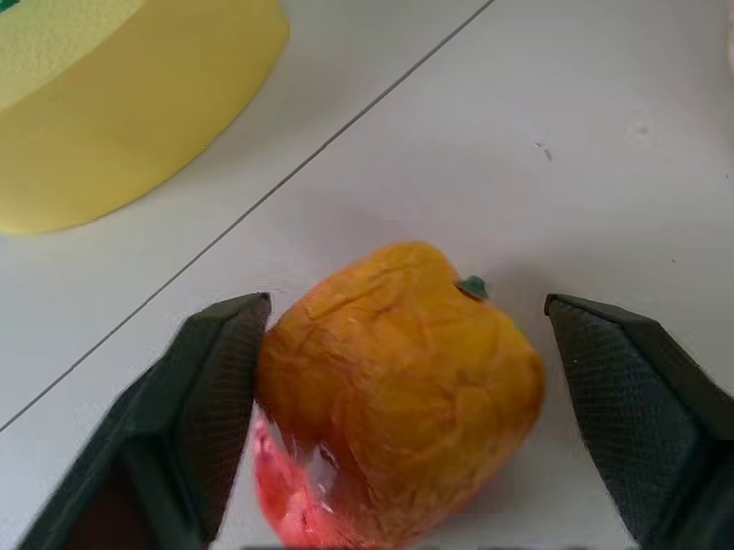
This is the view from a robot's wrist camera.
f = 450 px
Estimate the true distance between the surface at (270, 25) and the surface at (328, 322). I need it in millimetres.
136 mm.
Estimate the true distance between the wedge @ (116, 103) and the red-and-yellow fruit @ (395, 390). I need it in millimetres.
134 mm.
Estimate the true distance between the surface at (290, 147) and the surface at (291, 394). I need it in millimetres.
100 mm.
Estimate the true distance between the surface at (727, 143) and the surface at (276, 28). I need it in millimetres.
148 mm.
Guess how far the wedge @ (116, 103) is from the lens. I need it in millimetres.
143 mm.
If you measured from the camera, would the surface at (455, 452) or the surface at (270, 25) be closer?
The surface at (455, 452).
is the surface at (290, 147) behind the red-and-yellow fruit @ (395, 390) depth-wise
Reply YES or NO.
YES.
